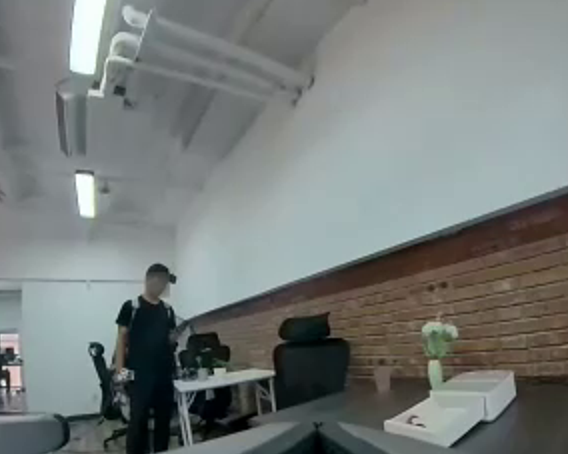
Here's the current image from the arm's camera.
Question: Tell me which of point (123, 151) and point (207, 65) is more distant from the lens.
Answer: point (123, 151)

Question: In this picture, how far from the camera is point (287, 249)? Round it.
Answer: approximately 225 centimeters

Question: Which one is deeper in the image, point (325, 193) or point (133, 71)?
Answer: point (133, 71)

